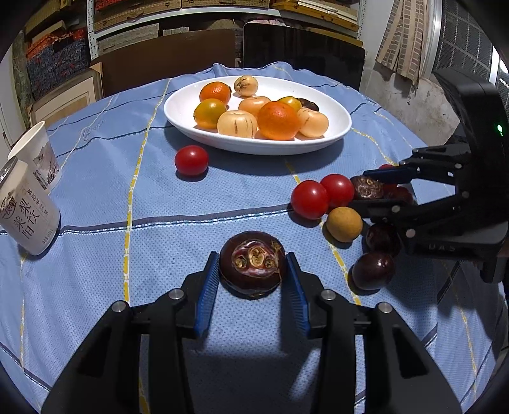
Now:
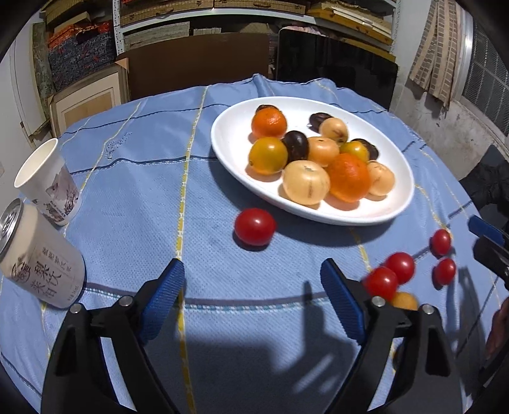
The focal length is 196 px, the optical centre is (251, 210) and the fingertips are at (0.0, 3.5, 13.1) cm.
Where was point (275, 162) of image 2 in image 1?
[214, 116]
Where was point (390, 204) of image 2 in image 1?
[323, 139]
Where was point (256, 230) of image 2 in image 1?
[191, 161]
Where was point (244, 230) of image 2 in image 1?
[181, 162]
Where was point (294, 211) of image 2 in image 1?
[226, 146]
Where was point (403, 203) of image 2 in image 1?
[335, 136]
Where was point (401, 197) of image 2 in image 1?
[335, 134]
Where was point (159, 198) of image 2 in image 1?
[122, 159]
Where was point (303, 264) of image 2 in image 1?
[236, 188]
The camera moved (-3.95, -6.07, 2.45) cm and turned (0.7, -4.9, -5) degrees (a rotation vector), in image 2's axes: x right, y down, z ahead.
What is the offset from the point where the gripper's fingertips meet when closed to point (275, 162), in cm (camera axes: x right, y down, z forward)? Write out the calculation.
Same point in image 1: (214, 116)
Lens distortion: too large to triangulate
Depth by eye ≈ 17.6 cm
Right of the camera = (x − centre x) × depth / focal length = (275 − 251) × 17.6 / 196 = 2.2 cm
Down from the camera = (y − centre y) × depth / focal length = (162 − 210) × 17.6 / 196 = -4.3 cm
Offset = (right, down, depth) − fingertips = (2.2, -4.3, 17.6) − (0.0, 3.5, 13.1) = (2.2, -7.8, 4.5) cm
Between the fingers? no
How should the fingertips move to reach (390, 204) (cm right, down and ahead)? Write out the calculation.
Same point in image 1: (323, 139)
Lens distortion: too large to triangulate
Depth by eye ≈ 16.8 cm
Right of the camera ≈ 14.5 cm
Down from the camera ≈ -0.6 cm
Offset = (right, down, depth) − fingertips = (14.5, -0.6, 16.8) − (0.0, 3.5, 13.1) = (14.5, -4.1, 3.7) cm
Between the fingers? no
